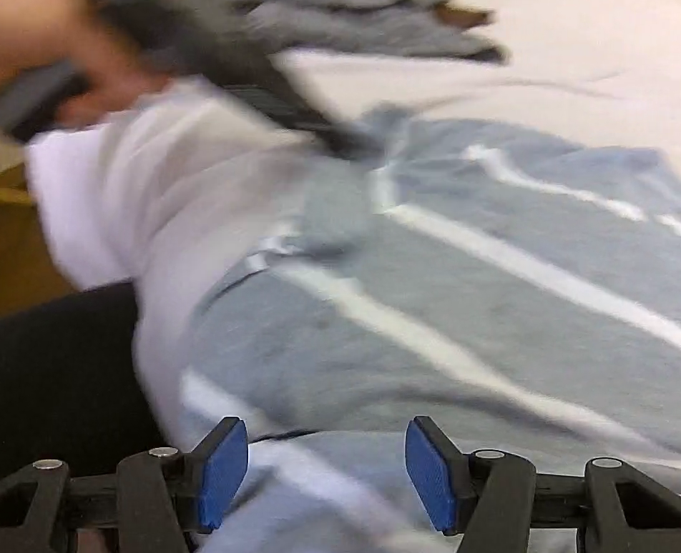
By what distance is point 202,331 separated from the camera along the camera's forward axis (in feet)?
0.800

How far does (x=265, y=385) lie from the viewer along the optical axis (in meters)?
0.217

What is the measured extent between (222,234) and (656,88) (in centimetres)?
47.3

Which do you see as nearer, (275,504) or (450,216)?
(275,504)

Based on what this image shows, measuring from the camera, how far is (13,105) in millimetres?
215

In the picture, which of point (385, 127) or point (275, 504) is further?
point (385, 127)

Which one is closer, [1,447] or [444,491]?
[444,491]

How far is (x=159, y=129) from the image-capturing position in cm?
40.2

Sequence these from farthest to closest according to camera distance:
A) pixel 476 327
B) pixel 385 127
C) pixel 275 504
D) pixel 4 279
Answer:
1. pixel 4 279
2. pixel 385 127
3. pixel 476 327
4. pixel 275 504

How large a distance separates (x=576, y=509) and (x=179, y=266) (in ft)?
0.821

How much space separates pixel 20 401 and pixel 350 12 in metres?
0.513

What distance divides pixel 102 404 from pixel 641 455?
0.304 meters

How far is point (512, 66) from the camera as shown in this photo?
49.0 centimetres

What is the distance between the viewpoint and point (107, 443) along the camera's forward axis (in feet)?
0.997

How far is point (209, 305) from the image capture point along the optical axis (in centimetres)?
25.2

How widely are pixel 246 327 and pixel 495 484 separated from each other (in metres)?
0.173

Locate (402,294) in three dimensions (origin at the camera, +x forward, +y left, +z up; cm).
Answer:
(24.4, -2.9, -0.8)

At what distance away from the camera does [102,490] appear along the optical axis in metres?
0.077

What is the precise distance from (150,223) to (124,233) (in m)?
0.051

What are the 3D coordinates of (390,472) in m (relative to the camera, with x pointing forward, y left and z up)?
(0.178, -0.018, -0.069)

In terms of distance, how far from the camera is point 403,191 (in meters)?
0.298

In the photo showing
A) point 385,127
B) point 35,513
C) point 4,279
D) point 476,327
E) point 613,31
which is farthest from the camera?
point 4,279

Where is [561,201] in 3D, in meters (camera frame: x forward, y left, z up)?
(0.280, -0.125, 0.044)
